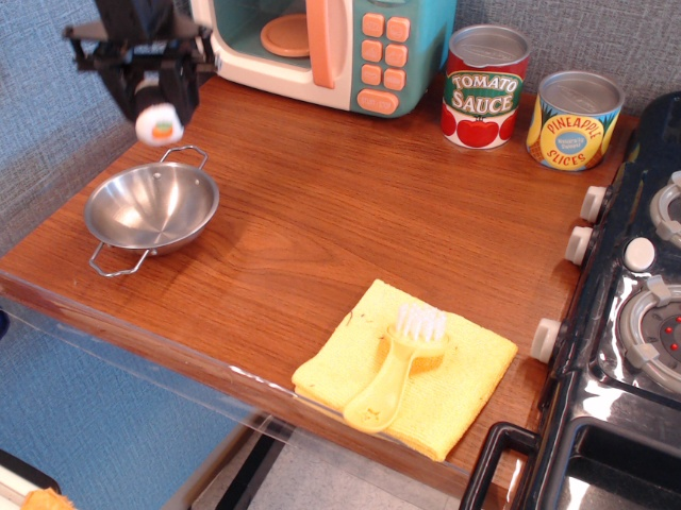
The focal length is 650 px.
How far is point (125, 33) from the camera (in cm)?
40.0
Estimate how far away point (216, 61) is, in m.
0.415
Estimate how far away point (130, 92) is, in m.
0.441
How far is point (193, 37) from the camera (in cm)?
39.9
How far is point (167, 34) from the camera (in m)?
0.403
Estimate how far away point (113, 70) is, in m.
0.420
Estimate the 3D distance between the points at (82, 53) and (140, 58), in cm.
4.2
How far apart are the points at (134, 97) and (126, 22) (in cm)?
6.3
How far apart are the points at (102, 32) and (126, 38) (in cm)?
2.2
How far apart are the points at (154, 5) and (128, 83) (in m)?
0.058
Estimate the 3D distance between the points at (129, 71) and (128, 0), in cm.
5.8
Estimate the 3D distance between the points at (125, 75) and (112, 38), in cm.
3.2
